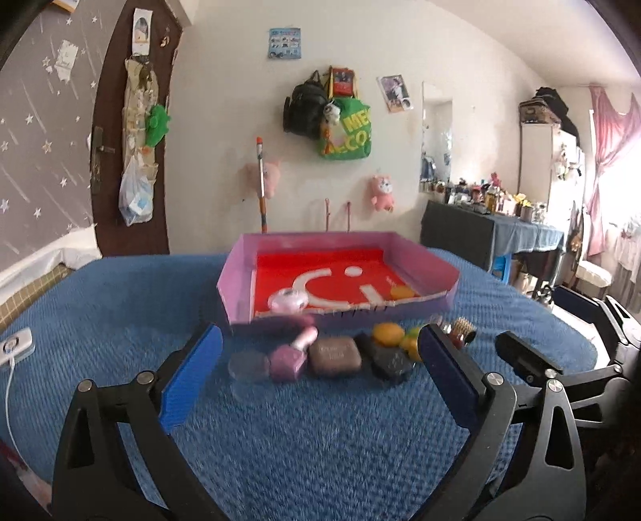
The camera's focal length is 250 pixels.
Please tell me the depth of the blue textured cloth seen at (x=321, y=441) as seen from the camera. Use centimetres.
About 14.9 cm.
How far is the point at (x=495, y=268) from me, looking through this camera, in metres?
The point at (x=495, y=268) sits about 1.404 m away.
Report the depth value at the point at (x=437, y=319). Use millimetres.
Around 267 mm.
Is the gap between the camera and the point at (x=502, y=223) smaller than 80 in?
yes
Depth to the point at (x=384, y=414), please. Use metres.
It's roughly 0.173 m from the lens.
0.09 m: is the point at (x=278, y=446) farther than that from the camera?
yes
